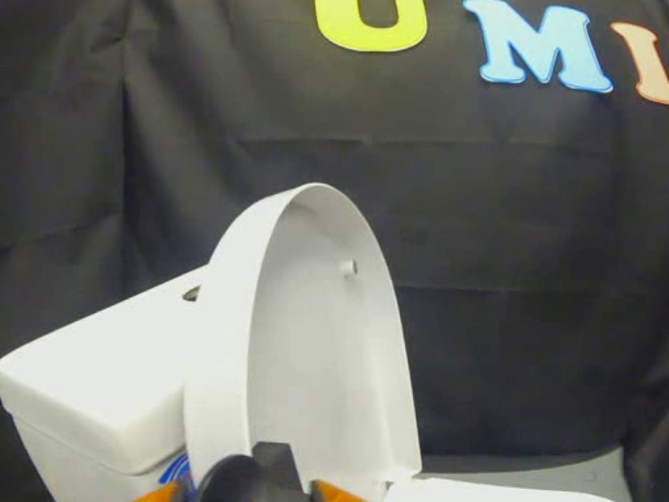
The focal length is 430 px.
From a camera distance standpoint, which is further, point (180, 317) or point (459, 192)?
point (459, 192)

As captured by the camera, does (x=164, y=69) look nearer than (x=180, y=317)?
No

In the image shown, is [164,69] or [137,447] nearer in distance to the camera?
[137,447]

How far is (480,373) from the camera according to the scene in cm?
110.0

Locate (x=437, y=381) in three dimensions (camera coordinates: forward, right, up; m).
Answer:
(1.120, 0.294, -0.396)

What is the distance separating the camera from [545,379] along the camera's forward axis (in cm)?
107.3

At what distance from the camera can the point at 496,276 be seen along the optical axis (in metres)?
1.08

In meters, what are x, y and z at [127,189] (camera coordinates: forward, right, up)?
(1.165, -0.598, 0.225)

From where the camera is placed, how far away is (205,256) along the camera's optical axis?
1.16 m

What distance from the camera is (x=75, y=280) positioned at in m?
0.99

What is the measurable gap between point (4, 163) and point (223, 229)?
0.62 meters

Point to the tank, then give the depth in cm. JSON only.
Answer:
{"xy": [100, 385], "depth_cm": 20.1}

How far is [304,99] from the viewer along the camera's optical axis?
3.662 feet

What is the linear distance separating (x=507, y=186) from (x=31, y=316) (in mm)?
1257

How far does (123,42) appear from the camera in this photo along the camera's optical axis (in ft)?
3.69

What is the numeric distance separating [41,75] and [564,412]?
181.4 cm

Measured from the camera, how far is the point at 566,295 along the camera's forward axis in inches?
41.42

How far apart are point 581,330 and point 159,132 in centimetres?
134.3
